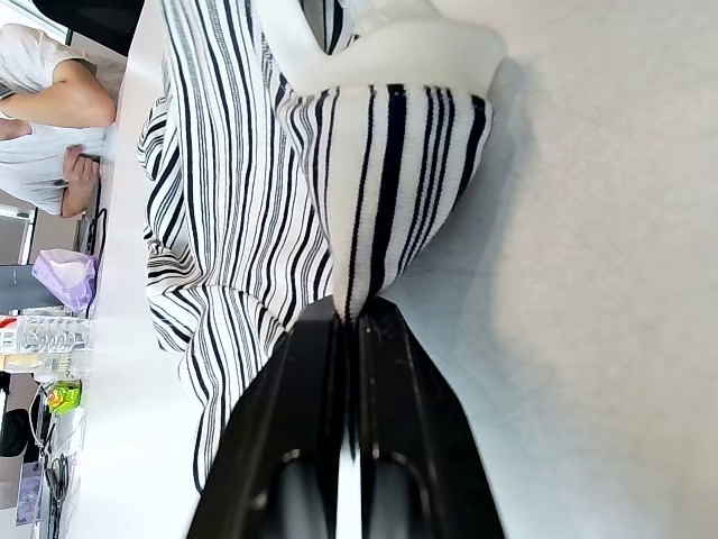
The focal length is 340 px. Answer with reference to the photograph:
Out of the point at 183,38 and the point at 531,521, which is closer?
the point at 531,521

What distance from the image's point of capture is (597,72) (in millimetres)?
76

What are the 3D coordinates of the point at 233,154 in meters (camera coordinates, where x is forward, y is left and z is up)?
(0.184, 0.069, 0.073)

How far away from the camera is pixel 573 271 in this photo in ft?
0.246

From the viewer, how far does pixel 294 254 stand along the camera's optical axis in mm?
134

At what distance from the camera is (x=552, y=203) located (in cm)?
7.9

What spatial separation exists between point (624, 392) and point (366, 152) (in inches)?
2.81

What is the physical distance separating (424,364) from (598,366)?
0.122ft

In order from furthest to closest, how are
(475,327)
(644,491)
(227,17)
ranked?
(227,17)
(475,327)
(644,491)

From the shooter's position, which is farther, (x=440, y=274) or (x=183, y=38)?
(x=183, y=38)

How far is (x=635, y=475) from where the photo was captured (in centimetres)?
6.5

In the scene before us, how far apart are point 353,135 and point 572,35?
2.34 inches

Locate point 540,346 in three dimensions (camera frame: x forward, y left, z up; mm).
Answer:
(78, -41, -13)

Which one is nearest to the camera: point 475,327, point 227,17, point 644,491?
point 644,491

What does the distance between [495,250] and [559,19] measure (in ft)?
0.190

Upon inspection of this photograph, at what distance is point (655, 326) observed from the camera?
0.215ft

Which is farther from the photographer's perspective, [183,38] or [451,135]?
[183,38]

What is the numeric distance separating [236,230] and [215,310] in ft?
0.142

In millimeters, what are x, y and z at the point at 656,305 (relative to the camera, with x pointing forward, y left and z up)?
(66, -57, -3)

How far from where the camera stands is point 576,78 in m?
0.079

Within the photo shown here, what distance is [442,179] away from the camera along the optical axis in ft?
0.254

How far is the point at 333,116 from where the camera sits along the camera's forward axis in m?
0.074

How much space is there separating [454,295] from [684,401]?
0.160ft
